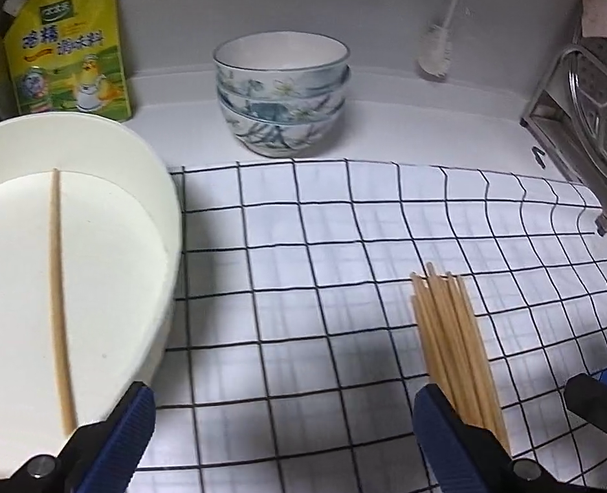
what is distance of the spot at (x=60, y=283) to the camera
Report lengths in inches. 9.3 in
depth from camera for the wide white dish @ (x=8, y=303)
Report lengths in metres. 0.220 m
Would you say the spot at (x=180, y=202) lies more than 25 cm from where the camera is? yes
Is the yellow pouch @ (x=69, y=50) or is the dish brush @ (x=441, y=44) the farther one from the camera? the dish brush
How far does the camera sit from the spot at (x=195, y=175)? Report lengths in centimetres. 32.7 cm
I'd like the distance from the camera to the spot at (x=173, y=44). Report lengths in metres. 0.371 m
